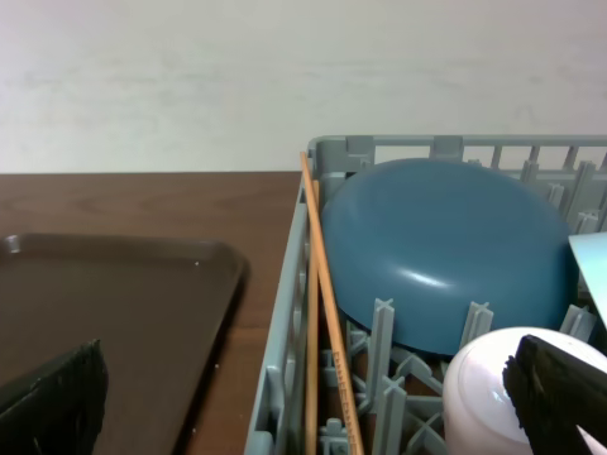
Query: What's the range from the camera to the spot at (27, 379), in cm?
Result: 7.2 centimeters
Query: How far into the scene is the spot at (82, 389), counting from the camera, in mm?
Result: 84 millimeters
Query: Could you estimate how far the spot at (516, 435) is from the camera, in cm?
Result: 12.1 centimeters
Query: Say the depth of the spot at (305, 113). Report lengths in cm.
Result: 57.0 centimeters
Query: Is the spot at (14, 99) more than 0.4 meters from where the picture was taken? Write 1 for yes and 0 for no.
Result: 1
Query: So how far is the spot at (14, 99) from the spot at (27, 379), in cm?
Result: 66.7 centimeters
